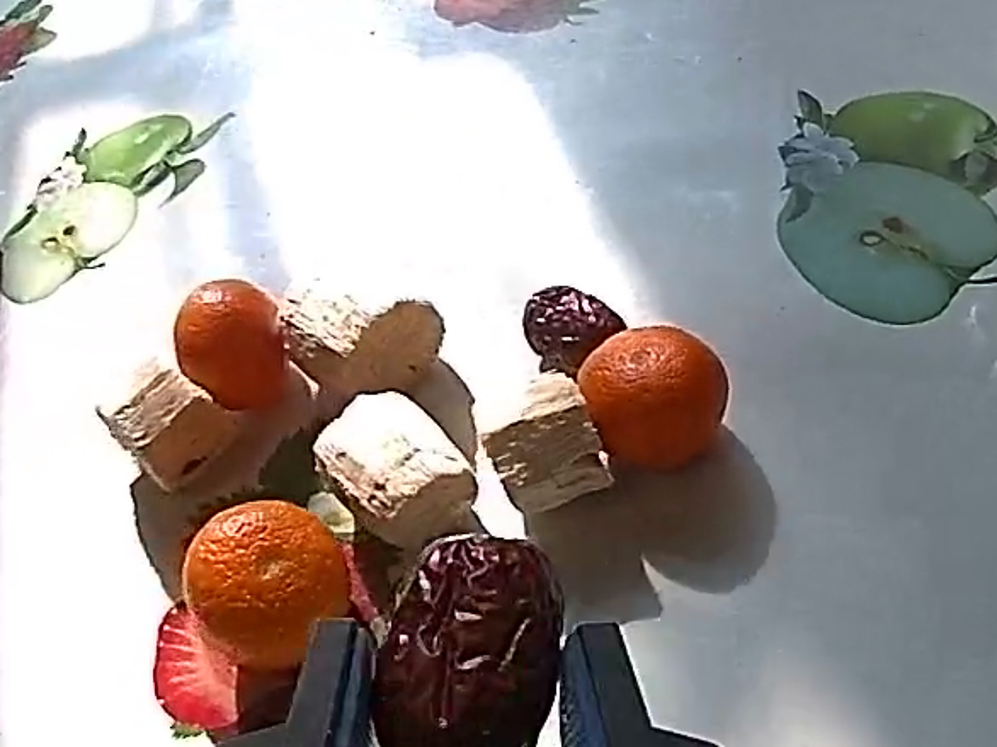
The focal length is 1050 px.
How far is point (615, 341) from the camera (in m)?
0.23
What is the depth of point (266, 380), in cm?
25.8
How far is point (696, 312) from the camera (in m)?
0.25
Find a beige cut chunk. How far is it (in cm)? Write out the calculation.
Position in the image: (388, 461)
Opposite edges: (351, 509), (442, 432)
Size in the image = sqrt((442 - 351)**2 + (509 - 432)**2) = 119 px
Physical size ~ 2.5 cm
Depth = focal length * physical size / size in the image = 1050 * 2.5 / 119 = 22.1 cm
